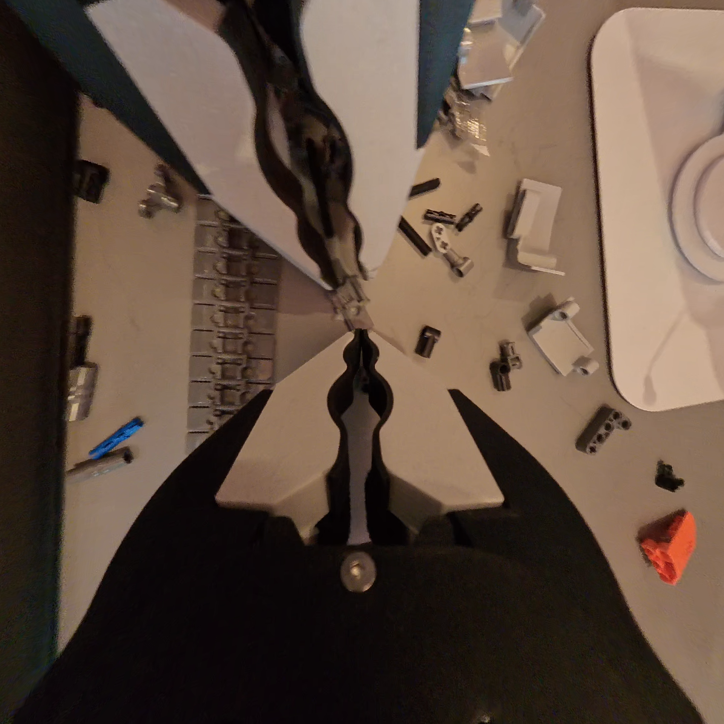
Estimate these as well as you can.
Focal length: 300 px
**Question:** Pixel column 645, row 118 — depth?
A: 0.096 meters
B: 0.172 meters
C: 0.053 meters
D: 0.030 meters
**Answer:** B: 0.172 meters

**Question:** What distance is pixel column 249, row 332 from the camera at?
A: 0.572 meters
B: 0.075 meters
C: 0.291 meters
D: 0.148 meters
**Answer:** D: 0.148 meters

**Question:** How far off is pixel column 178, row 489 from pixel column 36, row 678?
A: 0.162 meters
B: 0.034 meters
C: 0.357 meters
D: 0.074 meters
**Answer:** A: 0.162 meters

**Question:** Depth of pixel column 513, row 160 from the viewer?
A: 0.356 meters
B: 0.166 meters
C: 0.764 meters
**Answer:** B: 0.166 meters

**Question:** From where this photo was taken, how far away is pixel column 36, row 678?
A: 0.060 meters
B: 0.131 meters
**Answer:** B: 0.131 meters

